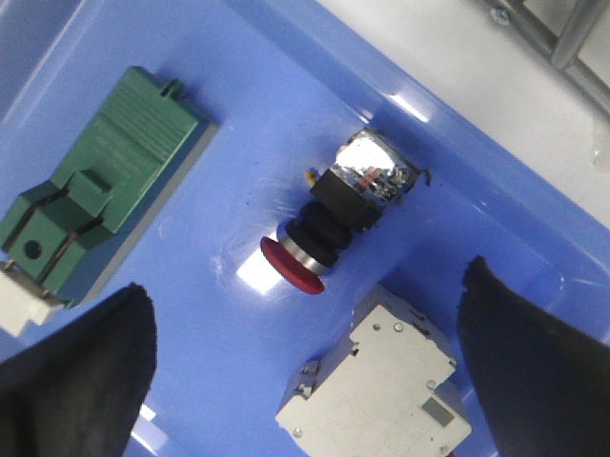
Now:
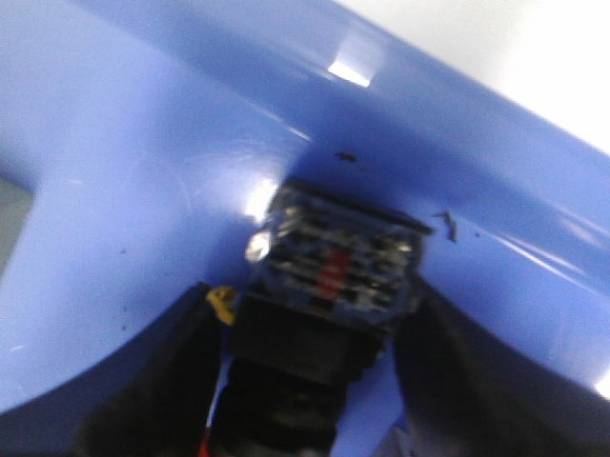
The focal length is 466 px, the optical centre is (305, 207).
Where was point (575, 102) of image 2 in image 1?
[509, 124]
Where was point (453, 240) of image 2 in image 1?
[428, 185]
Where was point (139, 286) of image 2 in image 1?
[258, 186]
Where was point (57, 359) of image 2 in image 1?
[206, 219]
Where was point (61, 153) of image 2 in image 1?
[233, 109]
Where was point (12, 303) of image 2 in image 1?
[190, 184]
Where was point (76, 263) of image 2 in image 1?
[228, 168]
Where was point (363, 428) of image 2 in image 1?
[364, 284]
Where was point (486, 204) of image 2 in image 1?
[447, 167]
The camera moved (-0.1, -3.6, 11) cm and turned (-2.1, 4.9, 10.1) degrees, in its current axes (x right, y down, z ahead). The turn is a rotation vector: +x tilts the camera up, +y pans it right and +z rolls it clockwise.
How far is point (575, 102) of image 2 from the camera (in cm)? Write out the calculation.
Same point in image 1: (509, 124)
Lens distortion: small
Without the rotation = (509, 124) rotated by (2.1, -4.9, -10.1) degrees = (446, 79)
Parallax in x = 446 − 575 = -129 px
Pixels from centre = 446 − 305 = 141 px
Depth = (focal length × move right − pixels from centre × move ahead) ÷ parallax = (466 × (-0.1) − 141 × 11) ÷ (-129) = (-46.6 − 1551) ÷ (-129) = -1597.6 ÷ (-129) = 12.4 cm
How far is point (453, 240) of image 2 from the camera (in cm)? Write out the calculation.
Same point in image 1: (428, 185)
Lens distortion: small
Without the rotation = (428, 185) rotated by (2.1, -4.9, -10.1) degrees = (380, 151)
Parallax in y = 151 − 240 = -89 px
Pixels from centre = 151 − 207 = -56 px
Depth = (focal length × move down − pixels from centre × move ahead) ÷ parallax = (466 × (-3.6) − (-56) × 11) ÷ (-89) = (-1677.6 − (-616)) ÷ (-89) = -1061.6 ÷ (-89) = 11.9 cm
